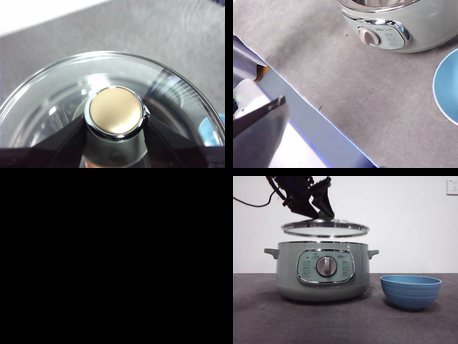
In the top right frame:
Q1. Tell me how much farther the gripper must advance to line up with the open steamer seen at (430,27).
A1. 0.240 m.

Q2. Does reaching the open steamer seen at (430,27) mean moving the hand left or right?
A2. Right.

